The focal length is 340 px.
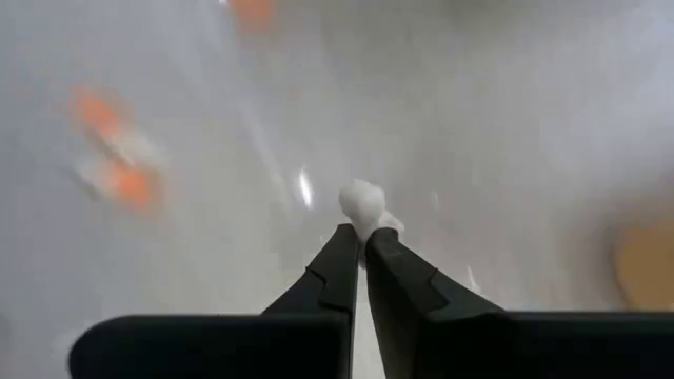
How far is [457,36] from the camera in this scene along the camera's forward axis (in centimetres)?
18.1

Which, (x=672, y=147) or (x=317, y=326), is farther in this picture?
(x=672, y=147)

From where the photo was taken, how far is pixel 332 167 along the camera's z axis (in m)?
0.188

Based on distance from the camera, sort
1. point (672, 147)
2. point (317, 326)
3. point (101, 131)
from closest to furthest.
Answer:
point (317, 326), point (672, 147), point (101, 131)

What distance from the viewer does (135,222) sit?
201 millimetres

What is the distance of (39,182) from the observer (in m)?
0.209

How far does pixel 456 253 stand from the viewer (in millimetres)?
180

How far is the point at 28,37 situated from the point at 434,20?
0.244 metres

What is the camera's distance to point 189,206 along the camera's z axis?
19.7cm

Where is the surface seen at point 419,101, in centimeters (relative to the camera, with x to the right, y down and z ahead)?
(4.5, -4.6, 18.3)

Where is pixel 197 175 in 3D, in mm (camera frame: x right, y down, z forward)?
(-79, -7, 197)

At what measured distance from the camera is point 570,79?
174mm

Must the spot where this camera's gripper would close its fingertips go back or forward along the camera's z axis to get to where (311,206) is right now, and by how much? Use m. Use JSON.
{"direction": "forward", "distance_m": 0.080}

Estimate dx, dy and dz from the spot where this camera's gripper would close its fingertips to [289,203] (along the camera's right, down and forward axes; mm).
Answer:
(-36, -9, 81)

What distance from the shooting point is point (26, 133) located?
0.689ft

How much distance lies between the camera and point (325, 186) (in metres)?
0.188

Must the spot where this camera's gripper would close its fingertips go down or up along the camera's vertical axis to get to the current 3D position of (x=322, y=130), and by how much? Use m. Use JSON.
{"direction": "up", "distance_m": 0.050}

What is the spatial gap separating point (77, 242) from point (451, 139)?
227 mm

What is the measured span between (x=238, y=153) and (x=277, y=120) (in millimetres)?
29

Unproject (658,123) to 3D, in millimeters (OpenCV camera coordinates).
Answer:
(161, -32, 169)

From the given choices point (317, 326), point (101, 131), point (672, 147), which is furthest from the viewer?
point (101, 131)

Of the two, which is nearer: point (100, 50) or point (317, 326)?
point (317, 326)

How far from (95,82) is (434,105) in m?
0.200

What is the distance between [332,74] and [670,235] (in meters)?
0.167

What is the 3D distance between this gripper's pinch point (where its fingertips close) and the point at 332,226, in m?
0.079

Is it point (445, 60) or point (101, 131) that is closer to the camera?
point (445, 60)

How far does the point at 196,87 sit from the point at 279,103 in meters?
0.051
